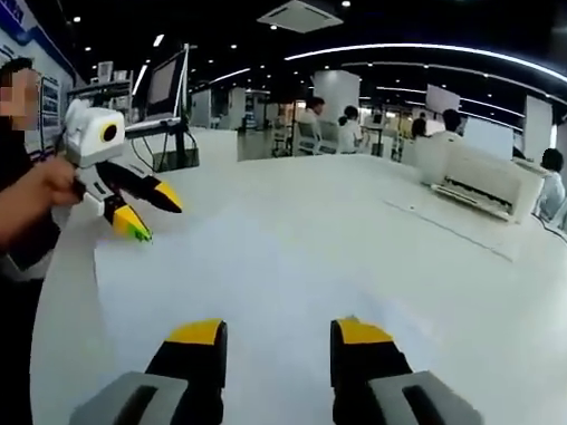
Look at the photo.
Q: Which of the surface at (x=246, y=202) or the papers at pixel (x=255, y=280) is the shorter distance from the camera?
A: The papers at pixel (x=255, y=280).
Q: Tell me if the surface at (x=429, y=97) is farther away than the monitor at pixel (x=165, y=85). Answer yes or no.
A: Yes.
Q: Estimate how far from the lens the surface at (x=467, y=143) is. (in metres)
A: 0.655 meters.
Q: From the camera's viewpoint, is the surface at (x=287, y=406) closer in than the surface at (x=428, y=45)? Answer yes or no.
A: Yes.
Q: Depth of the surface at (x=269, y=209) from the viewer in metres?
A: 0.377 meters.
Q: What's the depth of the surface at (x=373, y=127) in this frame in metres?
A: 3.069 meters.
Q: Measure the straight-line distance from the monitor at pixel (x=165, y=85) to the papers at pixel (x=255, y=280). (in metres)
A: 0.795 meters.
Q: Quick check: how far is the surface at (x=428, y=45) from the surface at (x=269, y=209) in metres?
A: 4.249 meters.
